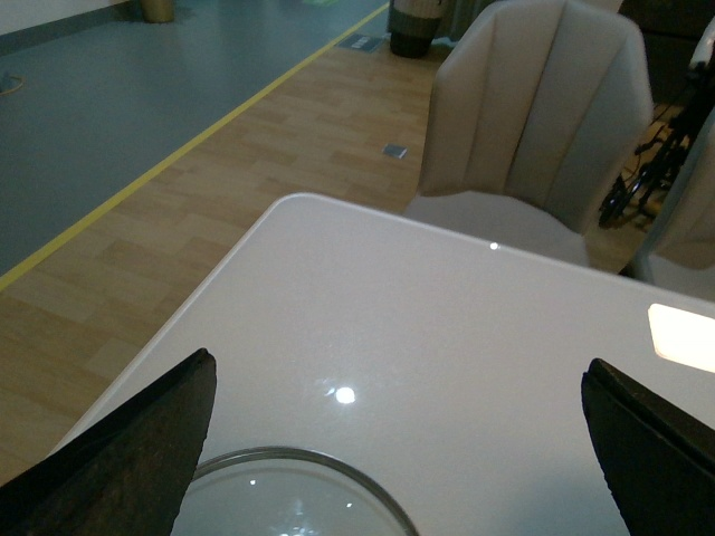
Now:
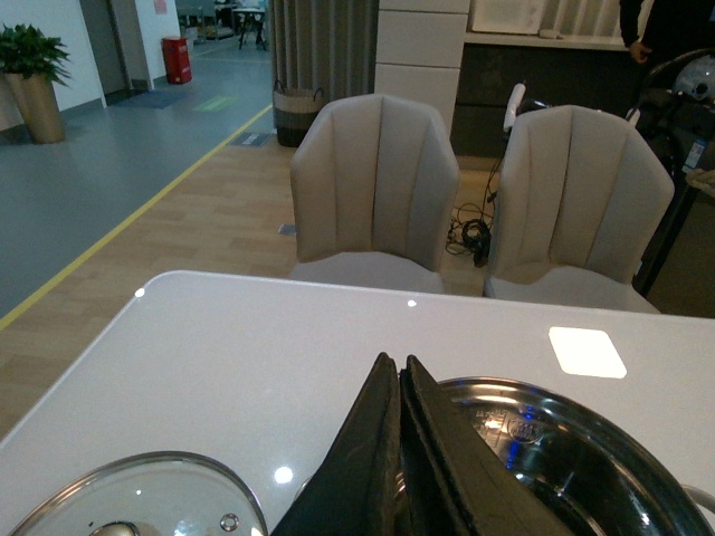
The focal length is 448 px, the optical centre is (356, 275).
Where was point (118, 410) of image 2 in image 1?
[248, 370]
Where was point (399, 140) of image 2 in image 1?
[575, 62]
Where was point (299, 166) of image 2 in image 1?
[444, 82]
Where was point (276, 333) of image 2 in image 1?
[434, 299]
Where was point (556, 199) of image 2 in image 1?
out of view
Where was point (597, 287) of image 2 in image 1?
out of view
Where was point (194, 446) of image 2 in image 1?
[343, 443]
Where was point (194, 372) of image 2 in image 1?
[337, 335]
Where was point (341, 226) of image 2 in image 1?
[474, 160]
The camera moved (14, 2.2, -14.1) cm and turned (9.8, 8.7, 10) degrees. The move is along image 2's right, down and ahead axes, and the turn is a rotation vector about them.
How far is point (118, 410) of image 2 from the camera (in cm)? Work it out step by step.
Same point in image 1: (248, 370)
Lens distortion: small
With the camera's turn undone = (248, 370) rotated by (-9.8, -8.7, -10) degrees = (192, 487)
Disparity in y = 487 - 410 = 77 px
Pixels from centre = 487 - 275 = 212 px
Depth = (focal length * move down - pixels from centre * move ahead) / disparity = (448 * 2.2 - 212 * (-14.1)) / 77 = (985.6 - (-2989.2)) / 77 = 3974.8 / 77 = 51.6 cm
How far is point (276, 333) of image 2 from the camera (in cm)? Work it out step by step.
Same point in image 1: (434, 299)
Lens distortion: small
With the camera's turn undone = (434, 299) rotated by (-9.8, -8.7, -10) degrees = (376, 368)
Disparity in x = 376 - 276 = 100 px
Pixels from centre = 376 - 356 = 20 px
Depth = (focal length * move right - pixels from centre * move ahead) / disparity = (448 * 14 - 20 * (-14.1)) / 100 = (6272 - (-282)) / 100 = 6554 / 100 = 65.5 cm
